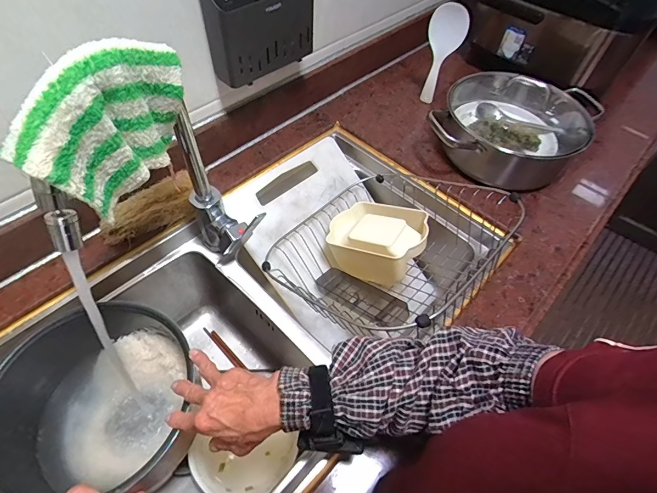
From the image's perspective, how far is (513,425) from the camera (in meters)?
0.25

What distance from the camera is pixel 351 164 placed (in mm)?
778

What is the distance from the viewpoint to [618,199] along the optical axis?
0.70 meters

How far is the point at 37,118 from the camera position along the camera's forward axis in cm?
28.5

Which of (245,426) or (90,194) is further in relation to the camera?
(245,426)

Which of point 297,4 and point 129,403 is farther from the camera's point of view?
point 297,4

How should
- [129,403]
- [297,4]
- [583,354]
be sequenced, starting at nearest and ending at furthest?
[583,354], [129,403], [297,4]

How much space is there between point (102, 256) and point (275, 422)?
40.3 centimetres

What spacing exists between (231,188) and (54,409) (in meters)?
0.42

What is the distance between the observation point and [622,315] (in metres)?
1.52

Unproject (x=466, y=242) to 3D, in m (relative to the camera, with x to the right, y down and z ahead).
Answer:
(0.248, -0.007, 0.677)

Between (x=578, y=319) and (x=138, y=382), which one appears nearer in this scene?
(x=138, y=382)

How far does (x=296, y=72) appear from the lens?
2.449 feet

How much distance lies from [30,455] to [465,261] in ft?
2.20

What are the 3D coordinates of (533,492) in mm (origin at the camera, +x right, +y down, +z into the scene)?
(108, 130, 199)

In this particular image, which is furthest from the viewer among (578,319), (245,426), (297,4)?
(578,319)

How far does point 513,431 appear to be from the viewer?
9.78 inches

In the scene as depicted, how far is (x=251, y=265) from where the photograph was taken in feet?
2.15

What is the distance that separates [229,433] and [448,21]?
2.684ft

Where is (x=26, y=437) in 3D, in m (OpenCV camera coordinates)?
(-0.392, 0.248, 0.487)

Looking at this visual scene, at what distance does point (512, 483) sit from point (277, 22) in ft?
2.11

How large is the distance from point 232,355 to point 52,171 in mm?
512

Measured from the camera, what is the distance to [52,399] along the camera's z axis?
1.717 ft
